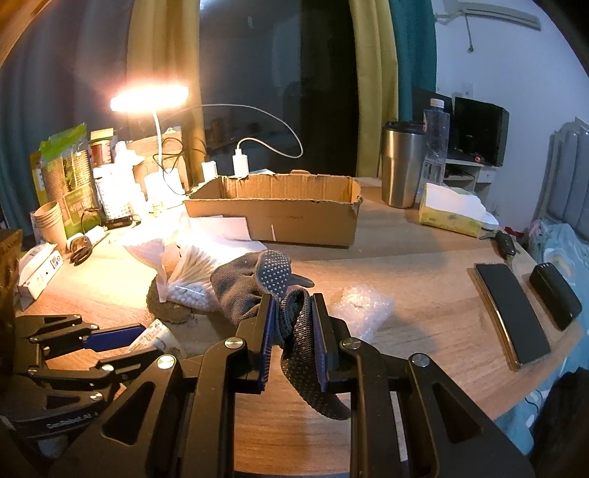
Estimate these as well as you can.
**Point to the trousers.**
I don't see the trousers anywhere in the frame.

